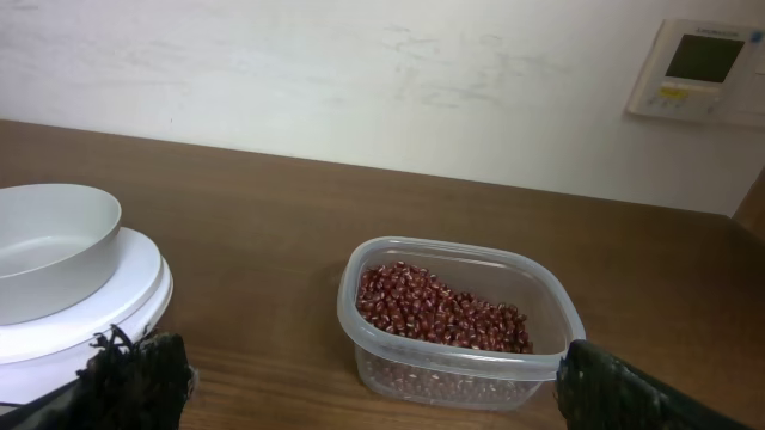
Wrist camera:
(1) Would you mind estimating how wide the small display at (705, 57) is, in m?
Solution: around 0.056 m
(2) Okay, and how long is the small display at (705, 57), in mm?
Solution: around 81 mm
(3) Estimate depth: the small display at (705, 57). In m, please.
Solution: around 0.517 m
